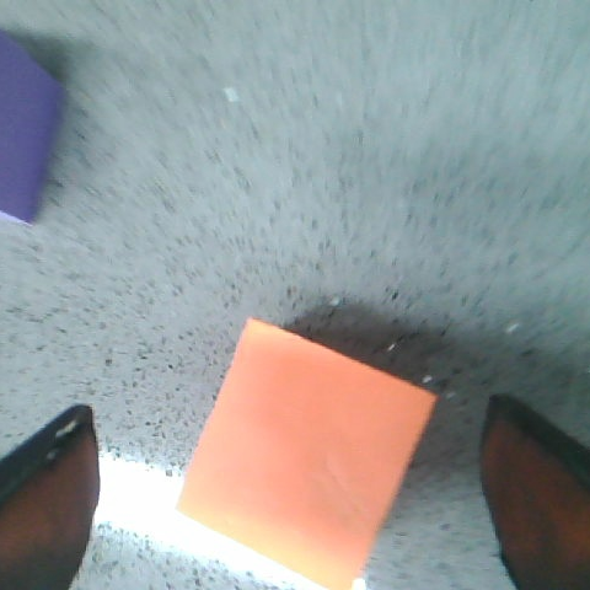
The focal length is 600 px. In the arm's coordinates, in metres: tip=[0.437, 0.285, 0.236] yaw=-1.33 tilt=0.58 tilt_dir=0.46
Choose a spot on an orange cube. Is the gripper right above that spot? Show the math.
Orange cube: at (310, 436)
Where the gripper would land: (332, 434)
Offset right in the image ~ -0.006 m
Offset up in the image ~ -0.001 m
Image right, in the arm's axes = (cos(yaw), sin(yaw)) = (cos(-1.33), sin(-1.33)) = (0.238, -0.971)
Image up, in the arm's axes = (-sin(yaw), cos(yaw)) = (0.971, 0.238)
Move = offset right * image right + offset up * image up = -0.006 * (0.238, -0.971) + (-0.001) * (0.971, 0.238) = (-0.002, 0.006) m
Goal = tip + move = (0.437, 0.285) + (-0.002, 0.006) = (0.435, 0.291) m
Length of the move = sqrt((-0.002)**2 + 0.006**2) = 0.006 m
Lined up (within 0.02 m)? 0.006 < 0.02, so yes
